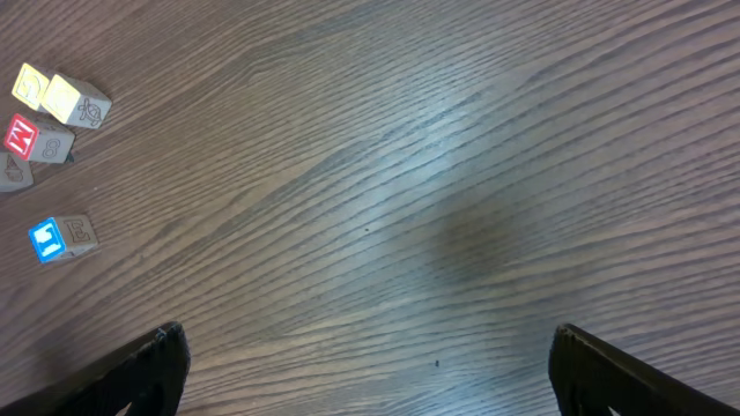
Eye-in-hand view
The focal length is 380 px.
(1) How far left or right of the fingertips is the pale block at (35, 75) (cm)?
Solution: Left 27.2 cm
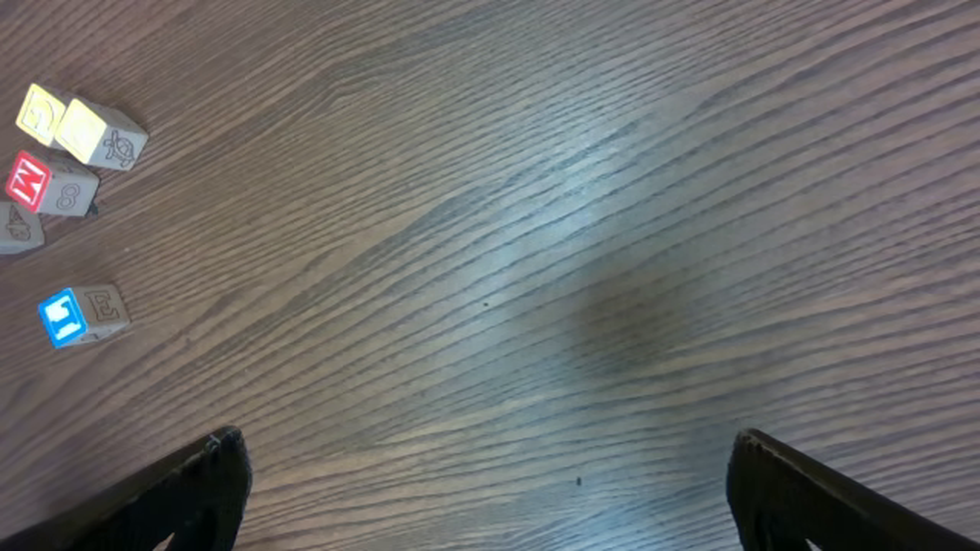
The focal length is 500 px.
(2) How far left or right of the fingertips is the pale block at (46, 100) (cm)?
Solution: Left 27.2 cm
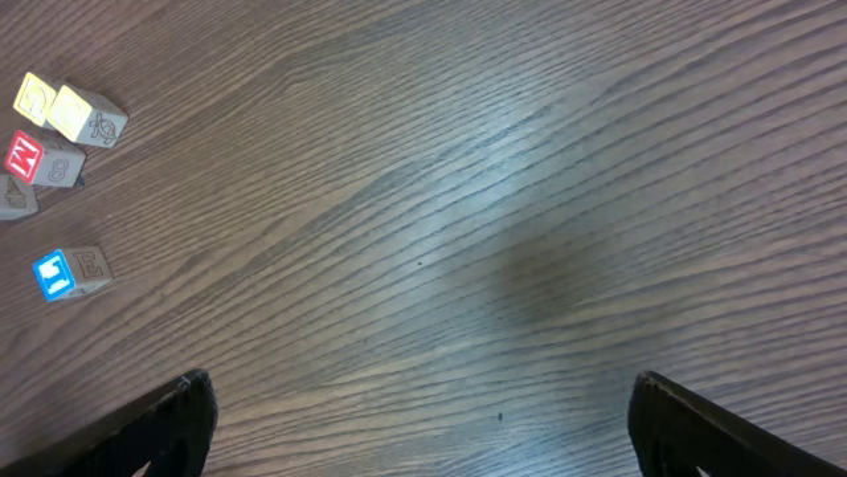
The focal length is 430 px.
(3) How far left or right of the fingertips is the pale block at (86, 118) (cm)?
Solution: Left 23.5 cm
